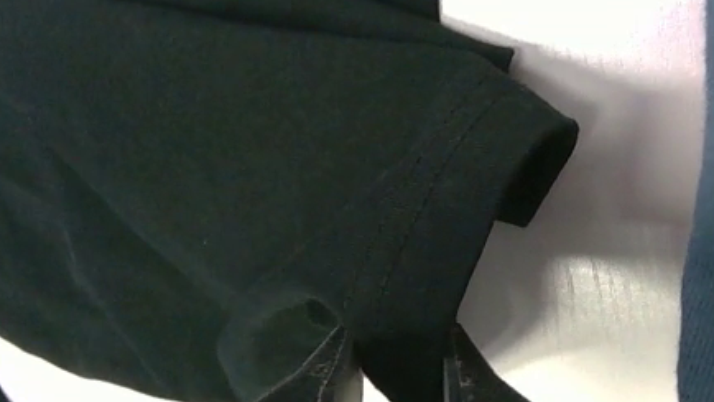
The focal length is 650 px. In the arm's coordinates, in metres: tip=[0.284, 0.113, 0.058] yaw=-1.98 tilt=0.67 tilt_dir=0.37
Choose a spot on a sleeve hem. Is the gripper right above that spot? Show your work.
Sleeve hem: at (440, 216)
Spot straight below the gripper: (401, 337)
Offset right in the image ≈ 0.007 m
Offset up in the image ≈ 0.028 m
Image right, in the arm's axes = (cos(yaw), sin(yaw)) = (cos(-1.98), sin(-1.98)) = (-0.398, -0.917)
Image up, in the arm's axes = (-sin(yaw), cos(yaw)) = (0.917, -0.398)
Move = offset right · image right + offset up · image up = 0.007 · (-0.398, -0.917) + 0.028 · (0.917, -0.398) = (0.023, -0.018) m
New position = tip + move = (0.284, 0.113) + (0.023, -0.018) = (0.307, 0.095) m
Length of the move = √(0.023² + (-0.018)²) = 0.029 m
Lined up (within 0.02 m)? 0.029 ≥ 0.02, so no
